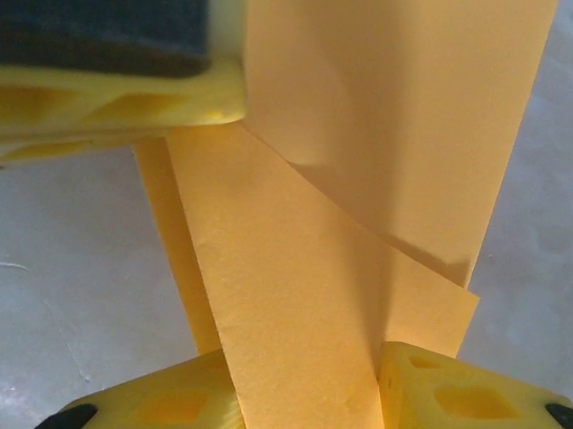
Input: Operator question: is the paper seen at column 391, row 59 on the right of the gripper? Return a boolean.
Output: true
Input: Along the gripper's axis, how far is the paper seen at column 391, row 59 ahead of the jaws? No need to be exact. Reply in plain English.
Output: 2 inches along the approach axis.
